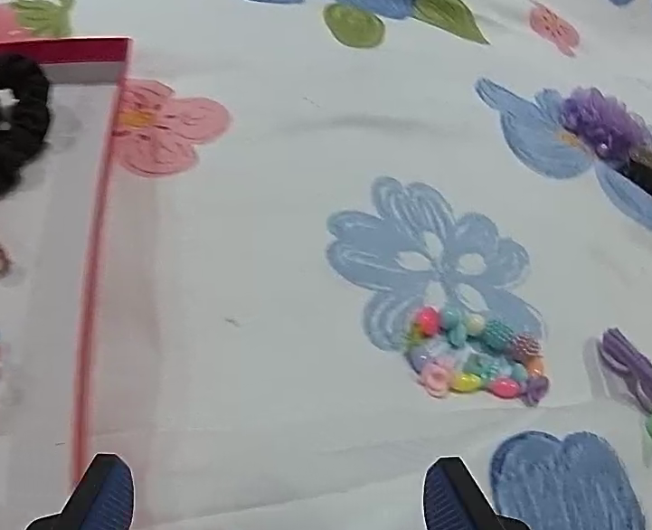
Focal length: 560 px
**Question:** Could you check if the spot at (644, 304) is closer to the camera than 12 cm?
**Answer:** no

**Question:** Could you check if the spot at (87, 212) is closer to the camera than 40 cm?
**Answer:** yes

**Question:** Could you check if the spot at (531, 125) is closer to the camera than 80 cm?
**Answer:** yes

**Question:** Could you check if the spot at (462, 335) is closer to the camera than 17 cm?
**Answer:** no

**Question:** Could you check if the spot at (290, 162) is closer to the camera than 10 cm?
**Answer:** no

